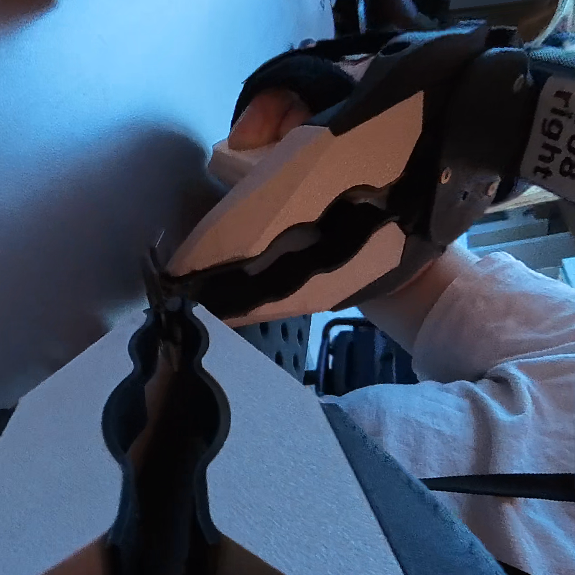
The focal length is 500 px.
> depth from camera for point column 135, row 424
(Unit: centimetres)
About 10.1 centimetres from the camera.
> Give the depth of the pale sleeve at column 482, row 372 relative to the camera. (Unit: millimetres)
408 millimetres from the camera.
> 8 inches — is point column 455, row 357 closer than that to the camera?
no
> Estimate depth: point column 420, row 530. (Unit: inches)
Maybe 2.9 inches.
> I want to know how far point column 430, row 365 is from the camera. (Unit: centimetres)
About 44.6 centimetres.
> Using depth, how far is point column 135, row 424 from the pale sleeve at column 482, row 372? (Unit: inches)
Roughly 13.9 inches in a straight line.
